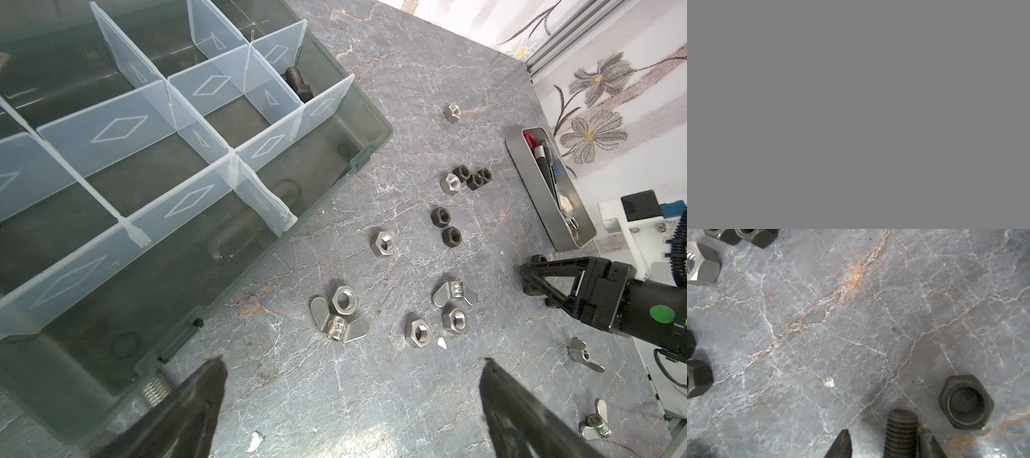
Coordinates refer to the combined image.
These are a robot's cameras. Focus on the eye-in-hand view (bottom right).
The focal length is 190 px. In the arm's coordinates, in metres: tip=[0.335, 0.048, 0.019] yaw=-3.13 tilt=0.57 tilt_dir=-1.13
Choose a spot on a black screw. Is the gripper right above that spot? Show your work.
Black screw: pixel (900, 448)
Going straight down, the gripper lands at: (882, 440)
Offset right in the image ≈ 0.010 m
Offset up in the image ≈ -0.001 m
Image right, in the arm's axes = (cos(yaw), sin(yaw)) = (cos(-3.13), sin(-3.13)) = (-1.000, -0.012)
Image up, in the arm's axes = (-sin(yaw), cos(yaw)) = (0.012, -1.000)
Move = offset right * image right + offset up * image up = 0.010 * (-1.000, -0.012) + (-0.001) * (0.012, -1.000) = (-0.010, 0.001) m
New position = tip + move = (0.335, 0.048) + (-0.010, 0.001) = (0.325, 0.049) m
Length of the move = sqrt((-0.010)^2 + 0.001^2) = 0.010 m
Lined up (within 0.02 m)? 0.010 < 0.02, so yes
